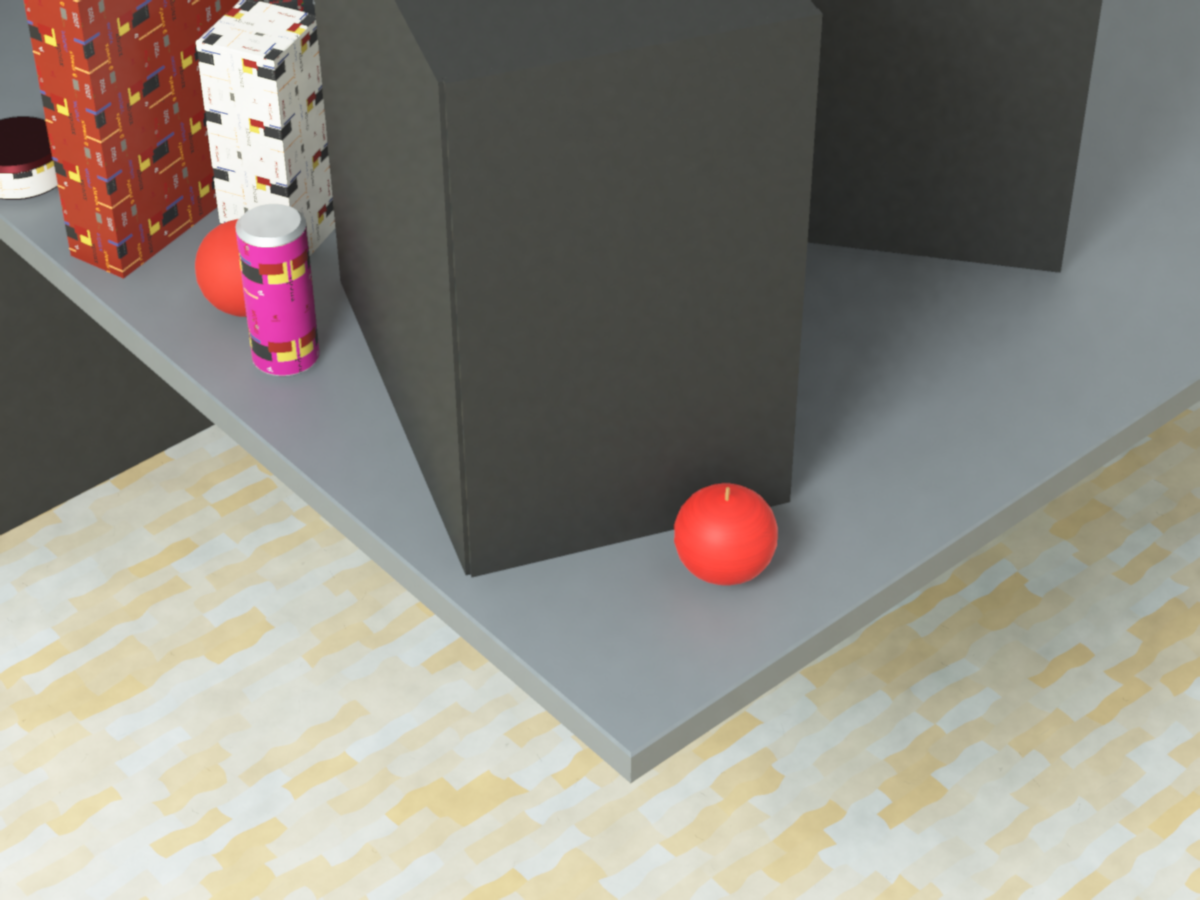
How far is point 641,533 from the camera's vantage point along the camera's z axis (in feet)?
5.748

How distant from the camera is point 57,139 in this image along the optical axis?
1.929 meters

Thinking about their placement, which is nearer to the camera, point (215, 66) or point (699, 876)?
point (215, 66)

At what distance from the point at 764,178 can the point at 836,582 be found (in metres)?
0.312

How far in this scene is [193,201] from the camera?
2.031 m

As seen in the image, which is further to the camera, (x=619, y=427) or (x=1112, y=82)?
(x=1112, y=82)

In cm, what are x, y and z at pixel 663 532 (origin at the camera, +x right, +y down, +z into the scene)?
(4.6, 6.0, 175.9)

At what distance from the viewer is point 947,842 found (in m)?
2.350

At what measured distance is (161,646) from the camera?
255.2cm

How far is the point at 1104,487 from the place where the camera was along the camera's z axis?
8.970 ft

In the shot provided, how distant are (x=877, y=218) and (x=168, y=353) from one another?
58.6cm

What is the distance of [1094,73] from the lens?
7.275 feet

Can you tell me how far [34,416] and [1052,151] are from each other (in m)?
1.221

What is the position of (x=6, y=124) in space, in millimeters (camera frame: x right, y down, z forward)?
(-515, -282, 2098)

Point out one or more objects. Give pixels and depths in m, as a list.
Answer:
- can (278, 289): 1.832 m

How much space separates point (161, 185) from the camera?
1.985m

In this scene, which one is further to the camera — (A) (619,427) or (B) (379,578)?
(B) (379,578)

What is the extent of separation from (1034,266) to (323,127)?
59.3cm
